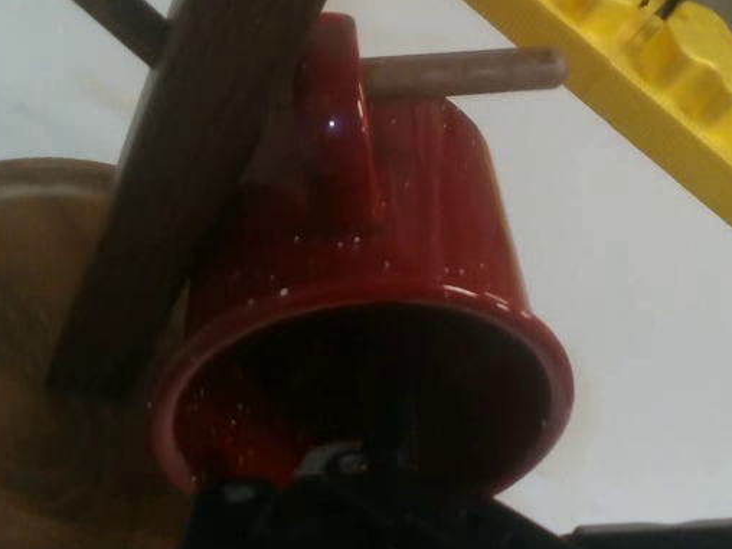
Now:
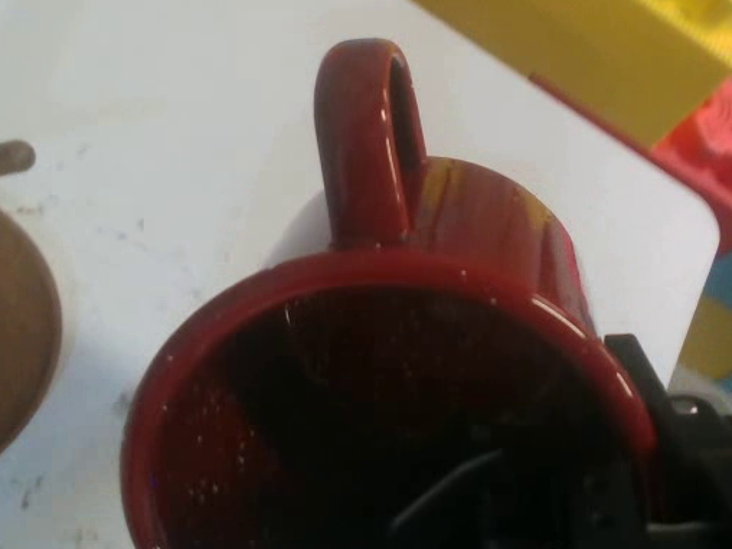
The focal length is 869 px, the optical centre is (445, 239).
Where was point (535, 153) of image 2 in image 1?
out of view
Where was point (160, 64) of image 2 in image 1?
hidden
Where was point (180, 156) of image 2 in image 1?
hidden
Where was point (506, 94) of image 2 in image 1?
[717, 234]
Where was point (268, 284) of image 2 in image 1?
moved
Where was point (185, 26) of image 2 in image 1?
hidden
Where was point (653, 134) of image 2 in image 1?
out of view
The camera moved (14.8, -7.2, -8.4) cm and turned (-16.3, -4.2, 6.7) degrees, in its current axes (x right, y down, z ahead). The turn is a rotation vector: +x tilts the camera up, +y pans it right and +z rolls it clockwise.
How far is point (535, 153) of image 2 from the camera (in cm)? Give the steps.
Same point in image 1: out of view, so can't triangulate
Depth ≈ 55.0 cm
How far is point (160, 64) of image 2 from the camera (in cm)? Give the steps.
Same point in image 1: hidden, so can't triangulate
Depth ≈ 47.9 cm
